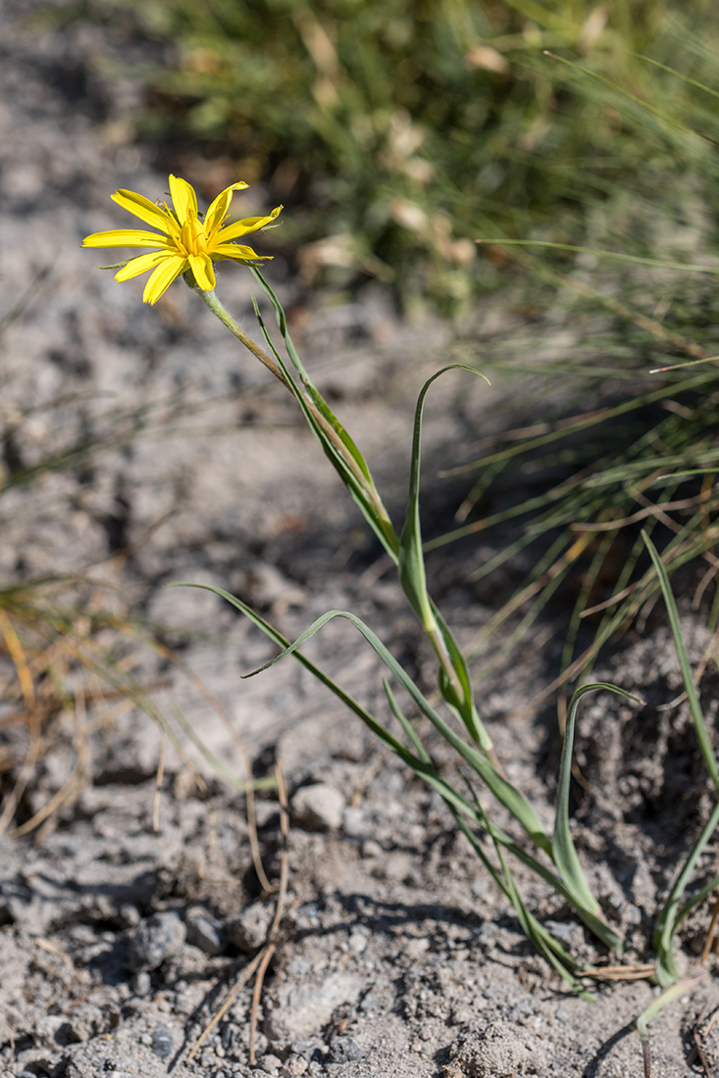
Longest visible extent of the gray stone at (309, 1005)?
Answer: Roughly 0.023 m.
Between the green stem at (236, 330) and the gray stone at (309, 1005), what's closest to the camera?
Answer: The green stem, I think.
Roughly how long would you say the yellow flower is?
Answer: That's around 0.035 m.
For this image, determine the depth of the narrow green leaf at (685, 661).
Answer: Around 0.213 m.
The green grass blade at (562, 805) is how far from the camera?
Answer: The depth is 0.215 m.
